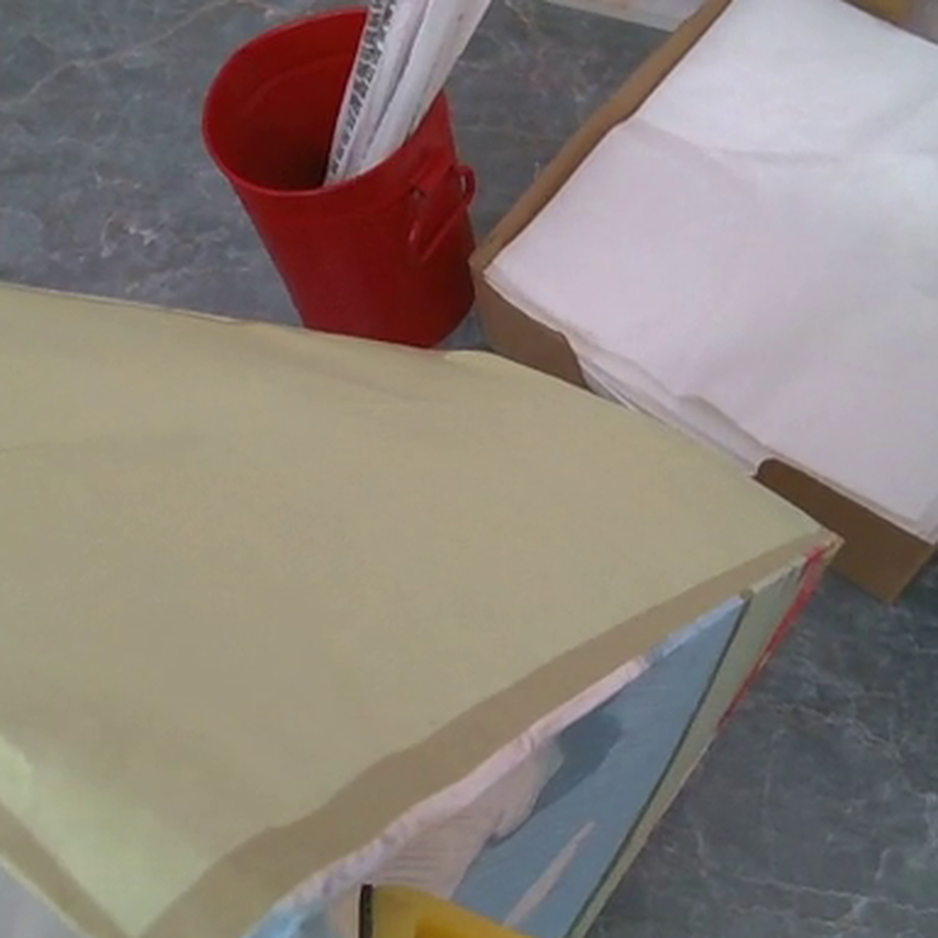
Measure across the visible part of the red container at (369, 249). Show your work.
Actual span ≈ 8.3 cm
Edge pixels: (262, 236), (450, 134)
Span in the image = sqrt((450 - 262)^2 + (236 - 134)^2) = 214 px
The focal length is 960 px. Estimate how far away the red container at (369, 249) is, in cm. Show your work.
Depth = focal length * actual span / span in the image = 960 * 8.3 / 214 = 37.2 cm
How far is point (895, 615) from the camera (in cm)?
35.5
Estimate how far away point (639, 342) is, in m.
0.373
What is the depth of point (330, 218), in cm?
35.9
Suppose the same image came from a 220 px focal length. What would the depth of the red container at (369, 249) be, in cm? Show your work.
Depth = focal length * actual span / span in the image = 220 * 8.3 / 214 = 8.5 cm
